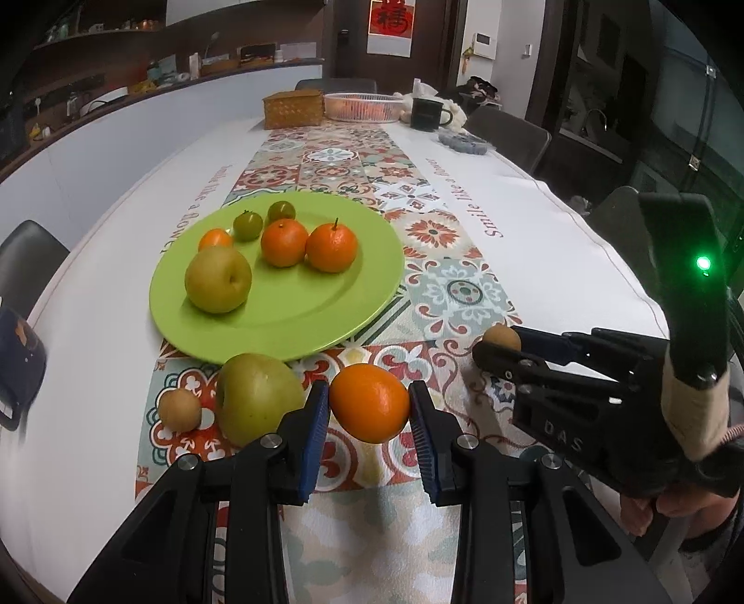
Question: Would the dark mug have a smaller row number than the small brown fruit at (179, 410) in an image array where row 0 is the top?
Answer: Yes.

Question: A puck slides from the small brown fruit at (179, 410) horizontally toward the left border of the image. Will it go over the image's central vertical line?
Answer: No.

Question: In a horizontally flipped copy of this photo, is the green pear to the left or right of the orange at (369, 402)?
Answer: Right.

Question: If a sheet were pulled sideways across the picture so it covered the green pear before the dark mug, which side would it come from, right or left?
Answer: Left.

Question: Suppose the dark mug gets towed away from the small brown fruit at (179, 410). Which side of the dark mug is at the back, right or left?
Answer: Left.

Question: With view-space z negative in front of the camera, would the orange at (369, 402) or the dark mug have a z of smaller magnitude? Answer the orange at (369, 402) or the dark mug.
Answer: The orange.

